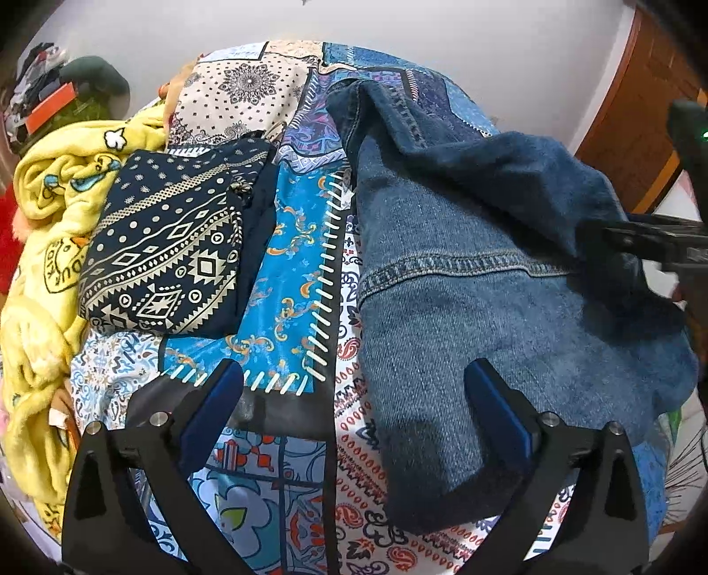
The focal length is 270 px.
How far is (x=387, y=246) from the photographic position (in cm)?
14.8

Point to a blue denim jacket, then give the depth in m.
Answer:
[465, 283], 0.129 m

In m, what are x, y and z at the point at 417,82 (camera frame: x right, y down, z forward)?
(0.117, -0.383, 0.398)

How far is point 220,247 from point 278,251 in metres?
0.058

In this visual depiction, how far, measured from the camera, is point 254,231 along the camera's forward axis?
8.94 inches

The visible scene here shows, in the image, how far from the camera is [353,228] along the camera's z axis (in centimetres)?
20.8

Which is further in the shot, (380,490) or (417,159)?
(417,159)

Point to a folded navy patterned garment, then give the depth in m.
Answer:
[173,252], 0.203 m

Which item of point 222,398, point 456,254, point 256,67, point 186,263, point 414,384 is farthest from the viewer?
point 256,67

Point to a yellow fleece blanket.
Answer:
[49, 266]

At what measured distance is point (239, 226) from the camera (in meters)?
0.217

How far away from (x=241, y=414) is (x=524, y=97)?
199.0cm

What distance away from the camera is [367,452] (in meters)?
0.129

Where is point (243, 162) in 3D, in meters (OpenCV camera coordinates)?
(-0.142, -0.156, 0.299)

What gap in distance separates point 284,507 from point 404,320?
0.127m

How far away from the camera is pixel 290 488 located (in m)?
0.119

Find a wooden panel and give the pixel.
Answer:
(637, 115)

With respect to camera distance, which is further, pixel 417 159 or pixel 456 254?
pixel 417 159

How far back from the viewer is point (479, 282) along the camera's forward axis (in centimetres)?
13.1

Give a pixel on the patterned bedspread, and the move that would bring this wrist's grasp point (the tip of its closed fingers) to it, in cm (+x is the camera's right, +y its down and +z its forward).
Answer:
(292, 274), offset (-4.5, -4.2, 6.3)

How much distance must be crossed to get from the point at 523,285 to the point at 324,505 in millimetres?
168

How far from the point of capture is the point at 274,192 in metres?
0.254
